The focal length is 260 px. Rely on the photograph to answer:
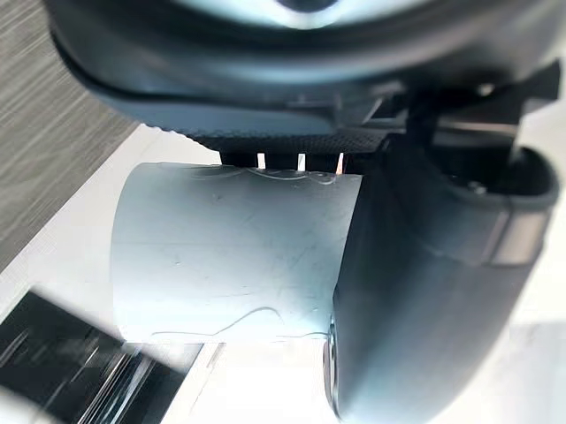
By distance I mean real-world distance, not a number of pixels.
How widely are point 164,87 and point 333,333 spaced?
0.075 m

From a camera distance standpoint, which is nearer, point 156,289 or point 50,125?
point 156,289

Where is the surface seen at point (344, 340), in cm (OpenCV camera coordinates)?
(1.2, 3.0, 6.7)

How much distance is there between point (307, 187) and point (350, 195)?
0.015 m

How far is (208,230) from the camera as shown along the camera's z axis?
0.266 ft

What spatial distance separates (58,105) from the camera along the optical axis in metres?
0.841

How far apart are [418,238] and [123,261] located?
83 millimetres

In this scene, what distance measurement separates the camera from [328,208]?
0.085 metres

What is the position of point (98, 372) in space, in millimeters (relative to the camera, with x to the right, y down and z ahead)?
(-599, 447, 786)

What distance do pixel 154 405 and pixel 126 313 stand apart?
3.235ft

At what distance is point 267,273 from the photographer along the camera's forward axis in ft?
0.263

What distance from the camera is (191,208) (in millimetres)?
83

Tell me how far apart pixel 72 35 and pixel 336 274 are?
0.077 meters

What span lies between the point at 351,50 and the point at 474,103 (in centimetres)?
2.2

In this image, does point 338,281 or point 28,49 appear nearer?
point 338,281

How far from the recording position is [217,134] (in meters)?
0.064

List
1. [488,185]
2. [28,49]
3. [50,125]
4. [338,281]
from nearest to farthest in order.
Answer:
[488,185] < [338,281] < [28,49] < [50,125]

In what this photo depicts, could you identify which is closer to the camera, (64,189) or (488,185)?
(488,185)

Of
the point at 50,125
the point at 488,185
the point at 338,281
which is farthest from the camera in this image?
the point at 50,125

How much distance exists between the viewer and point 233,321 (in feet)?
0.275

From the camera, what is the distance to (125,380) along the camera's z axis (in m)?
0.818

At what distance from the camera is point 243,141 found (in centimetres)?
8.7

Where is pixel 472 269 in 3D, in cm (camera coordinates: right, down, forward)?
(2.7, 0.7, 4.1)
